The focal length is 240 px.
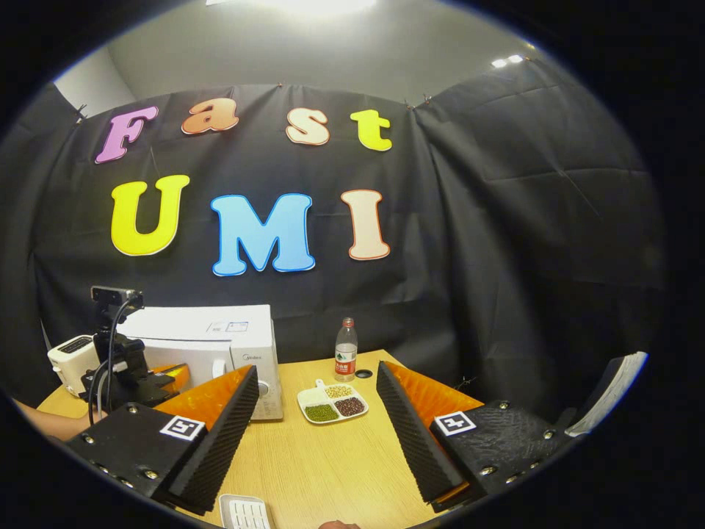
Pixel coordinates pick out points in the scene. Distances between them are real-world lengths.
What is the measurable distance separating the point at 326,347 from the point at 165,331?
56.1 cm

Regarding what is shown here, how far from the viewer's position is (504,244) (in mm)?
730

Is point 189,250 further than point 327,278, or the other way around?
point 327,278

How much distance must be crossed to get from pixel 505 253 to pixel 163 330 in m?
1.05

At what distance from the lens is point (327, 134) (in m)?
0.81

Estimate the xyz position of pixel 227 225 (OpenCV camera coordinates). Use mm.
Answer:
(-397, -145, 668)

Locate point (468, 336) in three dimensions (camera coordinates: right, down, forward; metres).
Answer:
(0.488, 0.325, 0.842)

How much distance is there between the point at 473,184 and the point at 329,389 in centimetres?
94.1

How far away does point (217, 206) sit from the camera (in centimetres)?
65.0

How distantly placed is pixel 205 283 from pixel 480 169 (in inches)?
43.02

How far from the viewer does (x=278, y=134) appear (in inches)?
28.72

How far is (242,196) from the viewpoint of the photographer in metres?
0.69

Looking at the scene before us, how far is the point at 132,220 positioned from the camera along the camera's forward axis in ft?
1.69

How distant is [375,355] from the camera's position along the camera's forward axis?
2.649 ft

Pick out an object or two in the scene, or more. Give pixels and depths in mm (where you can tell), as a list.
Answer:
- light wooden table (326, 463)
- white toaster (70, 360)
- white microwave oven (212, 345): 339 mm
- water bottle (345, 350)

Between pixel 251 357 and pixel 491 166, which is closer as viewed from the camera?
pixel 251 357

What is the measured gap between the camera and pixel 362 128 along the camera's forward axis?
33.87 inches
